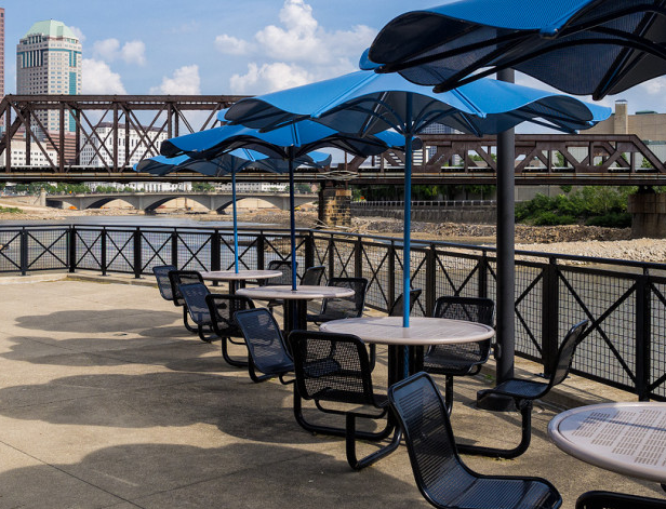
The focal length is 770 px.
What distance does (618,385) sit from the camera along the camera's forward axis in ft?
25.0

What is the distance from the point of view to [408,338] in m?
5.72

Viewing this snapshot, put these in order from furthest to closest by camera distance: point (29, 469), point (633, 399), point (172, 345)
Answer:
point (172, 345), point (633, 399), point (29, 469)

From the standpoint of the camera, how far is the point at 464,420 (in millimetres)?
6687

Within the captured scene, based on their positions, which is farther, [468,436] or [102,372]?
[102,372]

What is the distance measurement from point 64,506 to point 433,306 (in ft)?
21.3

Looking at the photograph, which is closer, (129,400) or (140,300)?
(129,400)

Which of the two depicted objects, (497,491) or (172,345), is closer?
(497,491)

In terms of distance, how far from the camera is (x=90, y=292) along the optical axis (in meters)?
15.5

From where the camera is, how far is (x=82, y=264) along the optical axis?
2108 centimetres

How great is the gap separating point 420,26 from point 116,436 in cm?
403

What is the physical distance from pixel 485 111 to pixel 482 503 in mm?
3032

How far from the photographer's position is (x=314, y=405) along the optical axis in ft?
23.8

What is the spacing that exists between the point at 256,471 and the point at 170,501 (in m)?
0.75

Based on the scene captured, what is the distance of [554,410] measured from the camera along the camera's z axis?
7.21 metres

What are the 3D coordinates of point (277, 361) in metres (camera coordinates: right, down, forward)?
(-0.50, 0.96, 6.90)

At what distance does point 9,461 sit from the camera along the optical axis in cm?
536

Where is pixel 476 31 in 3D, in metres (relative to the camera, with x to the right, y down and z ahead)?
(0.71, -1.11, 3.88)

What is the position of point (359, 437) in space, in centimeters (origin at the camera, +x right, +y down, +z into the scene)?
(19, 136, 579)

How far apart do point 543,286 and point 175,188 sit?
72.8 meters

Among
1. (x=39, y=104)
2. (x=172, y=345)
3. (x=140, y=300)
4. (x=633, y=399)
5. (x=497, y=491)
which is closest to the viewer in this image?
(x=497, y=491)

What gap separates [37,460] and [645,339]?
5208 mm

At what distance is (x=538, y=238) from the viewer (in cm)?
6775
